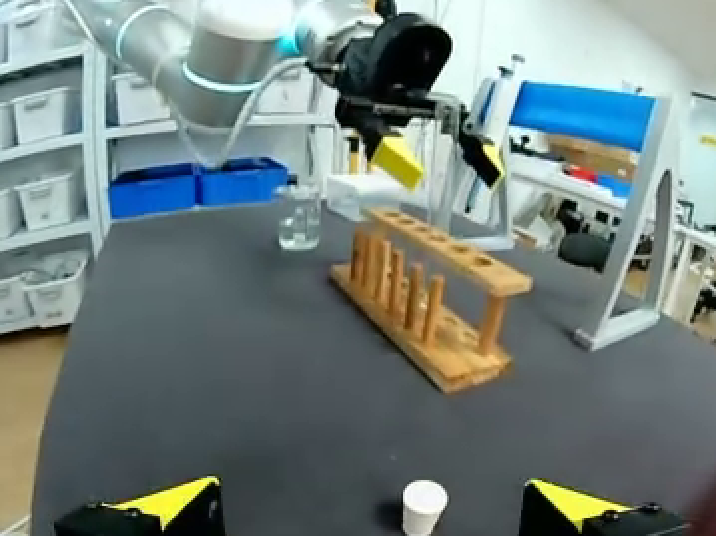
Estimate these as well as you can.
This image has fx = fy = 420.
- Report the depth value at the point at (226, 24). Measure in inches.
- 14.5 inches
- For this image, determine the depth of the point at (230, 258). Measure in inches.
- 22.1 inches
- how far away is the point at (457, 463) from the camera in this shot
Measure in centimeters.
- 23.1 centimeters
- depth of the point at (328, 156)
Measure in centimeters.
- 243.6 centimeters
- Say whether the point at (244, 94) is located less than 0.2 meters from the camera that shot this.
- No
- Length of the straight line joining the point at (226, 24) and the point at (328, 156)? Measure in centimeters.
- 210.8 centimeters
